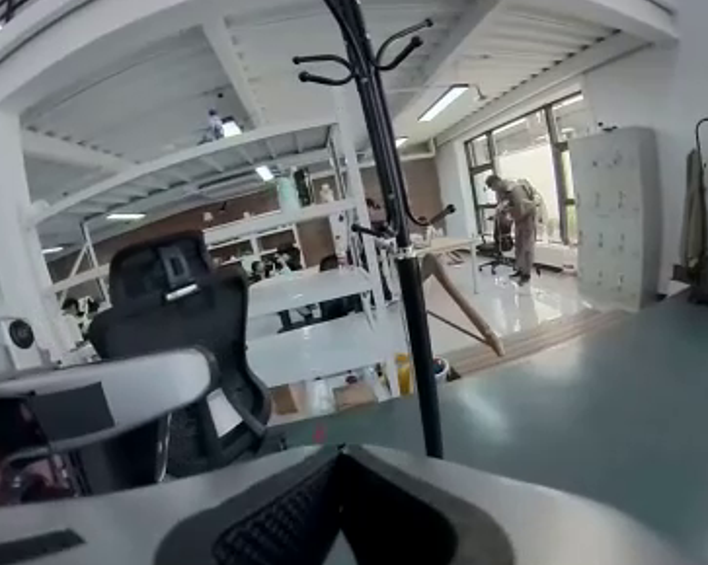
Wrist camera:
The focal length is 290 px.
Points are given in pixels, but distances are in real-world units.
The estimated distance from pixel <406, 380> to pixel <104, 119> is 3.69 metres.
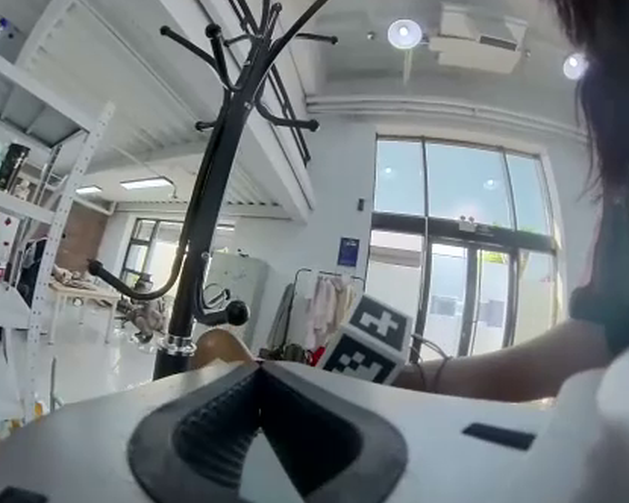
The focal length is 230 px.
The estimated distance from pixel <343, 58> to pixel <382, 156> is 2.10 metres.
